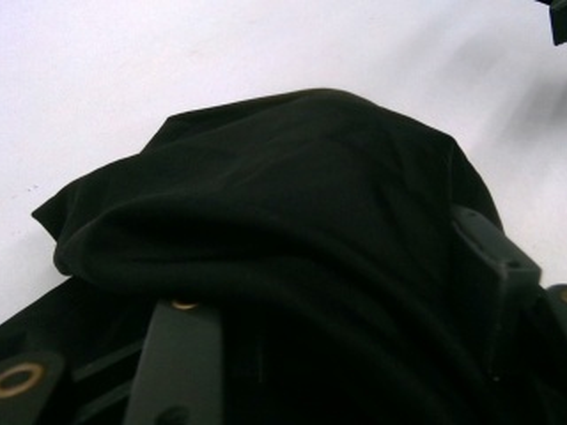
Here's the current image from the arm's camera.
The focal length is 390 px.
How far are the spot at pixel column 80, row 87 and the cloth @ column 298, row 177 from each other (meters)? roughly 0.211 meters
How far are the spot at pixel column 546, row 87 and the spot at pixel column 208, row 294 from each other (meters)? roughly 0.303 meters
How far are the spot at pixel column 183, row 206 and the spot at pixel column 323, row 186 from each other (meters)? roughly 0.030 meters
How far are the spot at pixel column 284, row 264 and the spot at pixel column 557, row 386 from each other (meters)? roughly 0.051 meters
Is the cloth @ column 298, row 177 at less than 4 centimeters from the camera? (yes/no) no
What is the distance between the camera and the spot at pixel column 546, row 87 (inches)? roughly 10.4 inches
